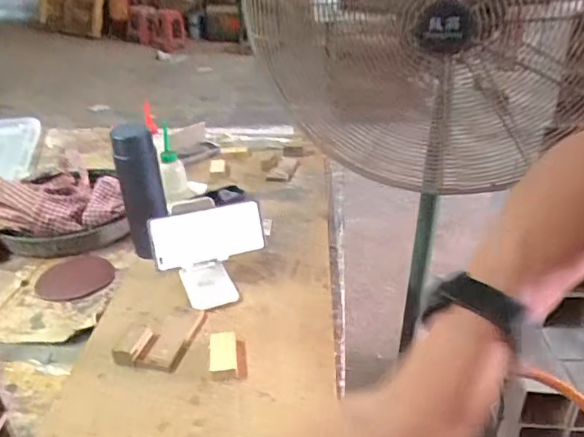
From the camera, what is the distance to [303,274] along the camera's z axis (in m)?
0.771

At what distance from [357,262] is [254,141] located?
1.599ft

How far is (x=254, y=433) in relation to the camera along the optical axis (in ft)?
1.699

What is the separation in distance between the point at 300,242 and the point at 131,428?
1.374ft

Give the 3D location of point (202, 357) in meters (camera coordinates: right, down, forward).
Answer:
(-0.110, 0.170, 0.611)

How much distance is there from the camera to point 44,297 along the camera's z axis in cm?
76.3

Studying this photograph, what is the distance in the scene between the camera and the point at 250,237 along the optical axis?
2.471 feet

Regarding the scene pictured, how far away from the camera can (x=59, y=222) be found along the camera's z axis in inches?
34.09

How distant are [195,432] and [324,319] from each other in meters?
0.243

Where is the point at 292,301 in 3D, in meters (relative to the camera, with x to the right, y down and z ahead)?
(0.001, 0.120, 0.723)

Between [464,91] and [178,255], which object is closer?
[464,91]

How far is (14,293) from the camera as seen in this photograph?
789 millimetres

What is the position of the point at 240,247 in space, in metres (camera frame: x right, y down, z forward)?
(-0.078, 0.043, 0.750)

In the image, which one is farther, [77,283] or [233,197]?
[233,197]

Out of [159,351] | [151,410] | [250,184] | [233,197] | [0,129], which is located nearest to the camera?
[151,410]

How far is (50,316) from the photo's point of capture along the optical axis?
72.3 centimetres

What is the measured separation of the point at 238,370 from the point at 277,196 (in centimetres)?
47.5

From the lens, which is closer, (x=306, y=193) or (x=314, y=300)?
(x=314, y=300)

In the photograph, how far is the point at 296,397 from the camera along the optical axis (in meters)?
0.565

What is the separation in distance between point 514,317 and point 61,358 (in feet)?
1.883

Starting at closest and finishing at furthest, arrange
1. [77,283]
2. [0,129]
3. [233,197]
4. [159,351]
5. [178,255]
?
1. [159,351]
2. [178,255]
3. [77,283]
4. [233,197]
5. [0,129]

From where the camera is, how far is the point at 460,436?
263 millimetres

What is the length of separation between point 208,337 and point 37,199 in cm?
45.1
